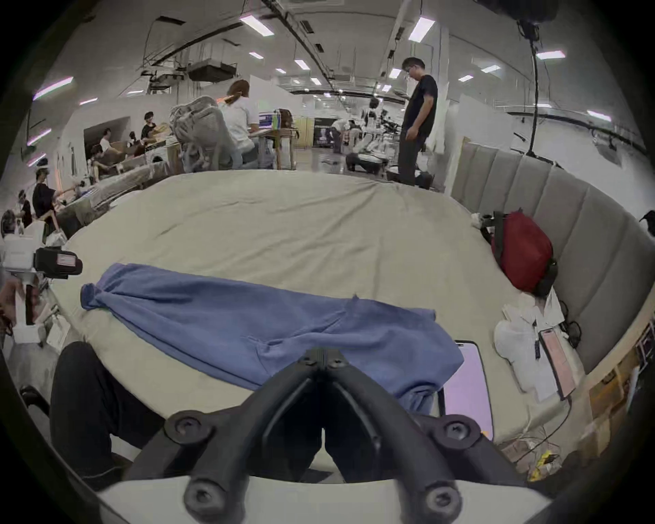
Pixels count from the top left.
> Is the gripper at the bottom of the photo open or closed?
The gripper looks closed, with its two fingertips meeting.
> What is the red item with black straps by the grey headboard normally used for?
Carrying belongings
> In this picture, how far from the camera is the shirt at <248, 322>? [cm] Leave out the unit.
22.7
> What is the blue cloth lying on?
A bed with a beige cover
